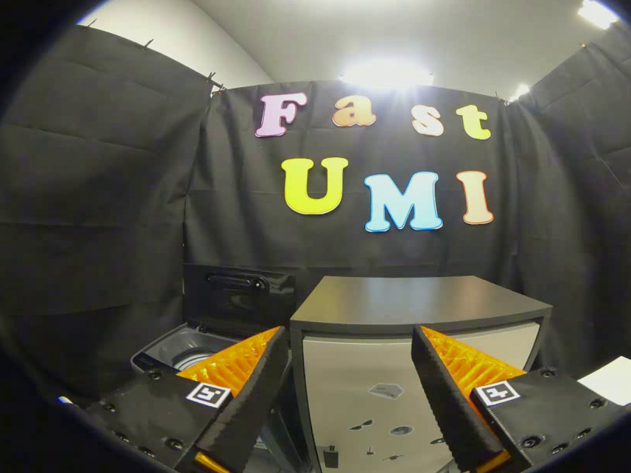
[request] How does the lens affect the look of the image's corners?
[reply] The wide-angle lens leaves the corners dark and rounded.
[request] Which lies at the greater depth: the spot at pixel [201, 82] or the spot at pixel [515, 260]?
[reply] The spot at pixel [201, 82].
[request] In this picture, how far from the camera is the spot at pixel [212, 183] (cm)?
[reply] 116.5 cm.
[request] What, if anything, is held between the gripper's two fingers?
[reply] Nothing is held between the fingers; the gripper is empty.
[request] Determine whether the spot at pixel [271, 250] is located at a distance greater than 50 cm from the camera. Write 1 for yes and 0 for no.
[reply] 1
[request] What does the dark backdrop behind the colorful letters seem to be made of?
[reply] It seems to be made of black fabric hung up like a curtain.
[request] I want to know how far the cabinet seen at [404, 329] is from the camera. Report lengths in cm.
[reply] 29.1 cm.
